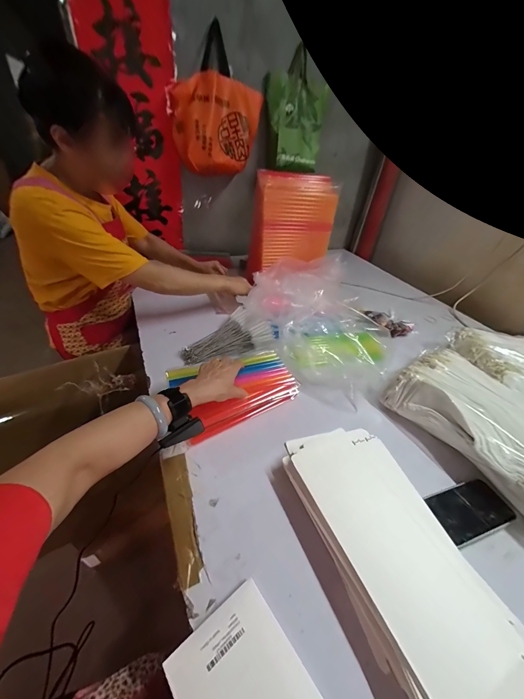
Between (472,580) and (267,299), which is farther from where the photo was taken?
(267,299)

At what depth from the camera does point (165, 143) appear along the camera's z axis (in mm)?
1030

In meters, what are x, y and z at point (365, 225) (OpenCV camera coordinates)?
(0.581, -0.695, 1.510)

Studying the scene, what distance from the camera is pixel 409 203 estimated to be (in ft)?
4.497

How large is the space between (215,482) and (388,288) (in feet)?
3.584

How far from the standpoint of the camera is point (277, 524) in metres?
0.433

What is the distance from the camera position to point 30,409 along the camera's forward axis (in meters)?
0.626

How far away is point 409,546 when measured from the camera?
39.0 cm

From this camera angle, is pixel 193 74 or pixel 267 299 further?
pixel 193 74

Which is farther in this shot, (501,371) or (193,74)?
(193,74)

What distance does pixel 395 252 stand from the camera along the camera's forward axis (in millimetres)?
1509

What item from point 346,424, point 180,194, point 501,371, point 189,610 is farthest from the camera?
point 180,194

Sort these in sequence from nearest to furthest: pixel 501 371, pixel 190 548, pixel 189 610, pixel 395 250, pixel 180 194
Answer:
pixel 189 610, pixel 190 548, pixel 501 371, pixel 180 194, pixel 395 250

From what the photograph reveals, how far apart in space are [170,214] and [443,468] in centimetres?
131.0

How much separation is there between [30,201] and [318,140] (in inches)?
43.55

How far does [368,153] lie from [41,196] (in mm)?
1445

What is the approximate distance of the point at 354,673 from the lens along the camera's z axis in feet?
1.025

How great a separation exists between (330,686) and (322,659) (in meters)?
0.021

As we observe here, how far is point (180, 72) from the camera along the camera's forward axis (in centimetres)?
92.4

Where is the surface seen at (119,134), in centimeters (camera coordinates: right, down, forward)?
(-33.8, -50.8, 63.9)

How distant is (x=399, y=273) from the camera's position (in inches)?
60.14

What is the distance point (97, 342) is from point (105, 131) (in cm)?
55.7

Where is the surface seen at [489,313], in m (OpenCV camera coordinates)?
(1.056, -0.169, 1.254)
